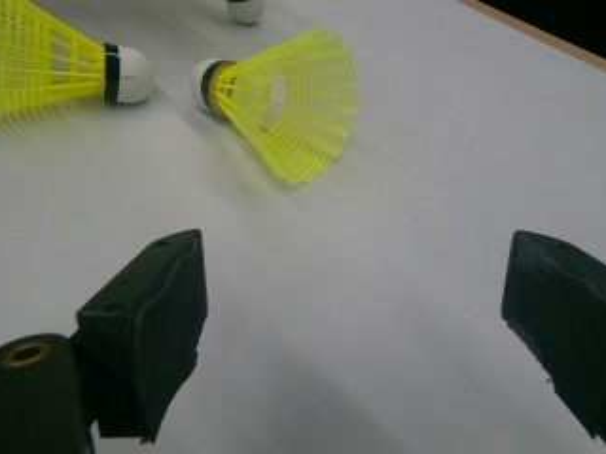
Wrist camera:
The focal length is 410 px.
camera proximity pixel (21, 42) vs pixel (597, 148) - pixel (21, 42)
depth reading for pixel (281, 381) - 0.131 metres
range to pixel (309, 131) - 0.202 metres
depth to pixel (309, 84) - 0.193 metres
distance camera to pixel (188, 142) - 0.201 metres
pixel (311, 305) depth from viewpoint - 0.151 metres
